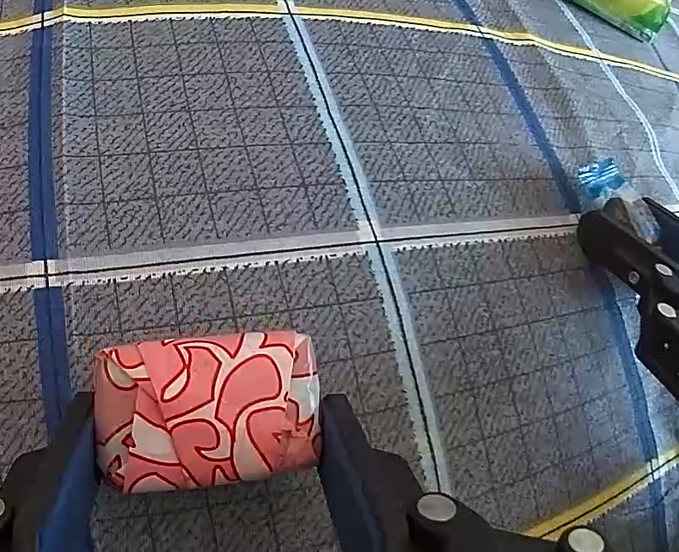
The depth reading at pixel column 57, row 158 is 6 inches.
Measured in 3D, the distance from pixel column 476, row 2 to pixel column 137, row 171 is 8 inches.
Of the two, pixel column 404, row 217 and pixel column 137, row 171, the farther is pixel column 404, row 217.
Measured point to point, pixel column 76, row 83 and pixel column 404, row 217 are 5 inches apart.
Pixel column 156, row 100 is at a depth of 7 inches.
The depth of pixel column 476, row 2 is 10 inches.
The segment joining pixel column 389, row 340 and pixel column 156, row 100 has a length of 4 inches.
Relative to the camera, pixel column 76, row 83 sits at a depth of 6 inches.
